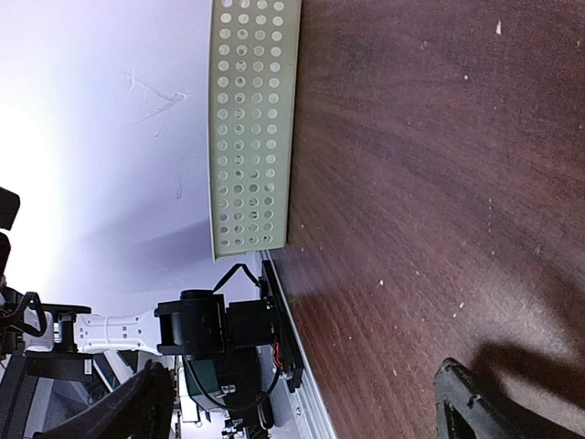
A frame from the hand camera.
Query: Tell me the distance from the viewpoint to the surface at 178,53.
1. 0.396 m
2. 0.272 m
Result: 1
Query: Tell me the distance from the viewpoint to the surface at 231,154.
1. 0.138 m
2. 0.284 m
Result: 2
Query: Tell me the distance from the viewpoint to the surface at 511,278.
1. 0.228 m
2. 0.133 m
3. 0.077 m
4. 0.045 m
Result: 3
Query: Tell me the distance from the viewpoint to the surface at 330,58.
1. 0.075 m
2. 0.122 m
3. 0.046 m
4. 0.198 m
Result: 4
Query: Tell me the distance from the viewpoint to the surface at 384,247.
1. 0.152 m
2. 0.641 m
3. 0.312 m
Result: 1
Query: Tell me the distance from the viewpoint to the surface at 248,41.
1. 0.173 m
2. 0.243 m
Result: 2
